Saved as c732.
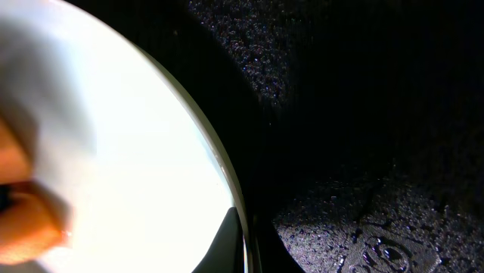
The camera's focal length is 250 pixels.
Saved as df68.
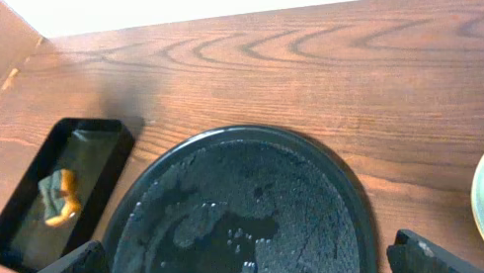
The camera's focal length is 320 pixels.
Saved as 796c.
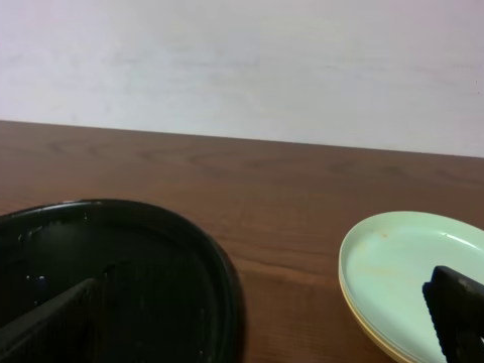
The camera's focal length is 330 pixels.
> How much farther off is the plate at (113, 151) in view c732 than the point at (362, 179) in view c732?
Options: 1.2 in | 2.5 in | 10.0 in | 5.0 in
1.2 in
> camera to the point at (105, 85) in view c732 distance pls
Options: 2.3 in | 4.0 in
4.0 in
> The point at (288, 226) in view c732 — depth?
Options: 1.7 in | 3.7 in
3.7 in
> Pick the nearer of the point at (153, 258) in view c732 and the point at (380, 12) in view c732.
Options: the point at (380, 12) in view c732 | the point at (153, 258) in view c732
the point at (380, 12) in view c732
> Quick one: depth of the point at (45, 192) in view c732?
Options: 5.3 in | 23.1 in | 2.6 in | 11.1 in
5.3 in
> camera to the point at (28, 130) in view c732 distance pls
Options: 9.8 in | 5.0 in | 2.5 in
5.0 in
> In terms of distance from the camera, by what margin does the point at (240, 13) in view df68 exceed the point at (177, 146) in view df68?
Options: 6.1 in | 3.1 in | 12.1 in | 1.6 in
6.1 in
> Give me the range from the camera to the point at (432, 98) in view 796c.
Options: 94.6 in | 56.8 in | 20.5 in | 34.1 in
20.5 in
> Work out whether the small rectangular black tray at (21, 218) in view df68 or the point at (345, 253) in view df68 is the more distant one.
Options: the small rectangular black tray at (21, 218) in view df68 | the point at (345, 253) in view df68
the small rectangular black tray at (21, 218) in view df68
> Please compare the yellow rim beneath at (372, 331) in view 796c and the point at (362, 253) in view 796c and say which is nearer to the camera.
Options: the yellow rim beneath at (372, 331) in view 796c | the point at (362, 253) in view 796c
the yellow rim beneath at (372, 331) in view 796c
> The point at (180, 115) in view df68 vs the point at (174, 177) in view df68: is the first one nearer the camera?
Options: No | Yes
No
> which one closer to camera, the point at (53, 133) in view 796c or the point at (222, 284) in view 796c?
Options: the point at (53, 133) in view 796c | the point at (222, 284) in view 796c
the point at (222, 284) in view 796c
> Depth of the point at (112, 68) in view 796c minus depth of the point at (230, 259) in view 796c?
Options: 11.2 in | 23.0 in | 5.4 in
11.2 in
